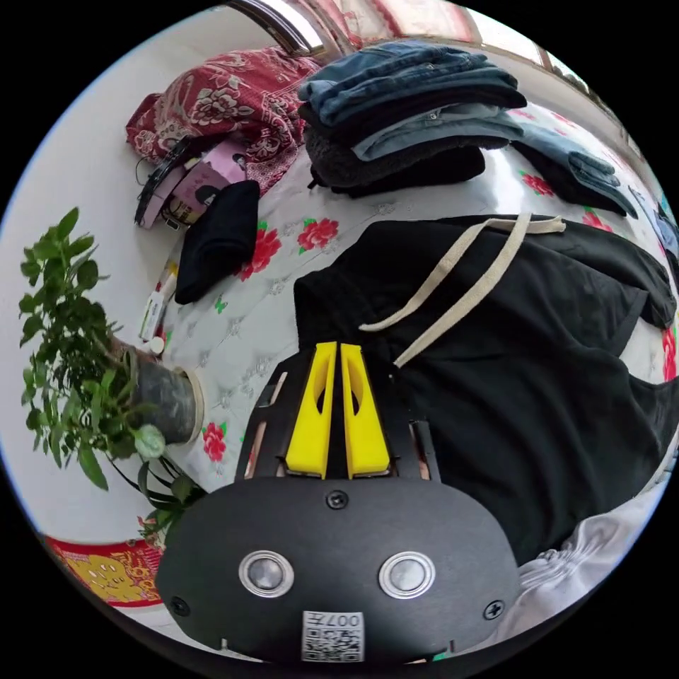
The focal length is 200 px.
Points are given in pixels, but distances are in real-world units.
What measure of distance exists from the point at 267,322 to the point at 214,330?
0.583 feet

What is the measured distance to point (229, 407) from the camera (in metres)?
0.357

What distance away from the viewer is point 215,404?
14.82 inches

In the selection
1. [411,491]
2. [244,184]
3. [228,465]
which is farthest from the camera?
[244,184]

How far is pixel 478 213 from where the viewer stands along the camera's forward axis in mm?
261

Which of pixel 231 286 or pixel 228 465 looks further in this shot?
pixel 231 286

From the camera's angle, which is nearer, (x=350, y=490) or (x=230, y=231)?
(x=350, y=490)

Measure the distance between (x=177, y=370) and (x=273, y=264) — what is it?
1.224 feet

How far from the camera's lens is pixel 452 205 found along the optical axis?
0.923ft

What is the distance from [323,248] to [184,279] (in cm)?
43.0

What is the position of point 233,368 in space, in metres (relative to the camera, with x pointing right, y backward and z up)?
(-0.226, -0.373, -0.049)

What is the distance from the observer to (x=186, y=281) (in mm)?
440

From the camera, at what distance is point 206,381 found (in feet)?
1.323

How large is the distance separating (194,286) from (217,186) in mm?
339

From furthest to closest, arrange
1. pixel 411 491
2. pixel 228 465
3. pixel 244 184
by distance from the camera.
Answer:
1. pixel 244 184
2. pixel 228 465
3. pixel 411 491

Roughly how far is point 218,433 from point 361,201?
0.576m

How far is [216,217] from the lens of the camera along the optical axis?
369 mm

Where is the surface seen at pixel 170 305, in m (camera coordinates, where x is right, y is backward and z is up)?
(-0.660, -0.583, 0.146)

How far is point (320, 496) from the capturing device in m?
0.048

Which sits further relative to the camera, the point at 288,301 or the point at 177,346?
the point at 177,346

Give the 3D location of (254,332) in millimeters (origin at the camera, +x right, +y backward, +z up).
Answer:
(-176, -369, 24)

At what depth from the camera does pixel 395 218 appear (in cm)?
31.5

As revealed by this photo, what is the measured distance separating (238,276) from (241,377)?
0.246 meters
